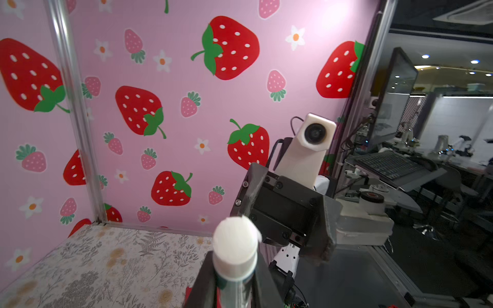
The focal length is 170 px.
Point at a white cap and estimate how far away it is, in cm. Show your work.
Pixel: (228, 258)
Endpoints: (212, 248), (257, 248)
Span in the image = 257 − 212 = 45 px
Real span ≈ 1.6 cm
Depth = focal length × real span / span in the image = 170 × 1.6 / 45 = 6.0 cm
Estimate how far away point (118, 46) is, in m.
0.574
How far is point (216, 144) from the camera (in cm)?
67.4
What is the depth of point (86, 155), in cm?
69.3
